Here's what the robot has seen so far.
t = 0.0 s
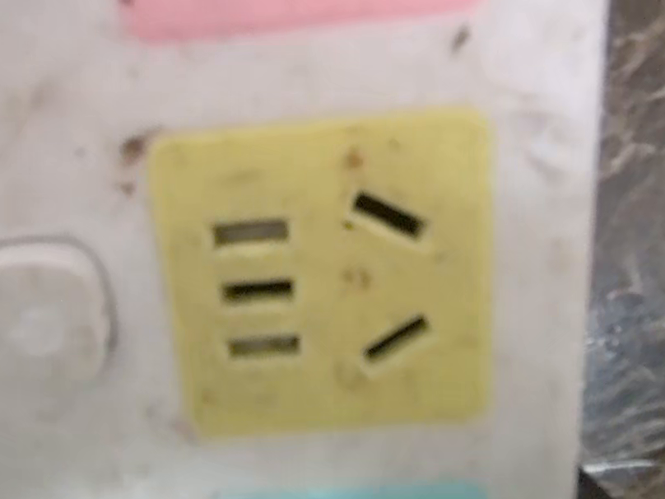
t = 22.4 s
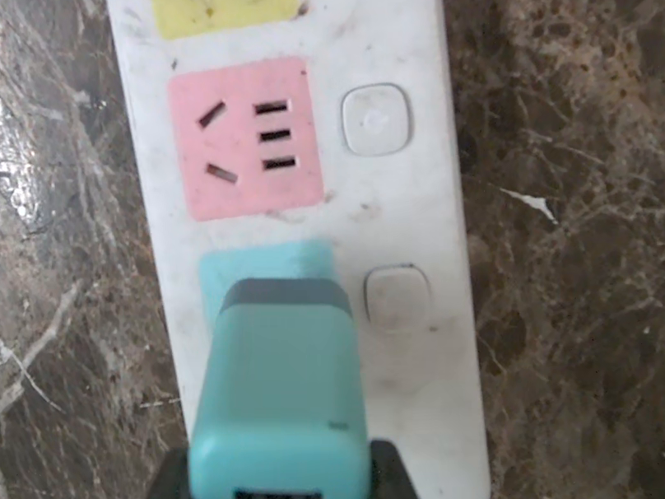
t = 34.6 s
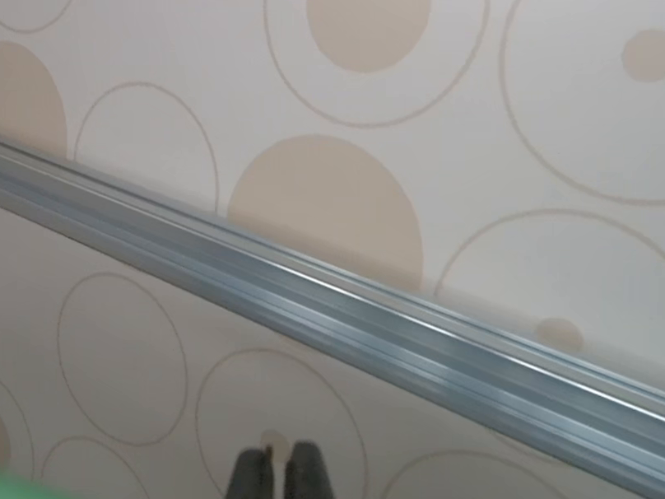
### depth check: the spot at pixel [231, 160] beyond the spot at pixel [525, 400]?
Yes

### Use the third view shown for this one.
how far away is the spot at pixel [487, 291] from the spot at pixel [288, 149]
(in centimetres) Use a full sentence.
The 3D distance between the spot at pixel [288, 149] and the spot at pixel [487, 291] comes to 10.9 centimeters.

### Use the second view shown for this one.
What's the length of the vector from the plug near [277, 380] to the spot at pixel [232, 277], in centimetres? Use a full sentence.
The 3D distance between the plug near [277, 380] and the spot at pixel [232, 277] comes to 5.5 centimeters.

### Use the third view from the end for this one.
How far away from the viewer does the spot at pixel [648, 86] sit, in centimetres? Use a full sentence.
From the lens, the spot at pixel [648, 86] is about 8.2 centimeters away.

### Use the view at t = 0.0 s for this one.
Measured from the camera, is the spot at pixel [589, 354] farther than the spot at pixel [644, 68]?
Yes

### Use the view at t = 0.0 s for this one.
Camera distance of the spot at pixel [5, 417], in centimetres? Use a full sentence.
In camera coordinates, the spot at pixel [5, 417] has a depth of 6.1 centimeters.

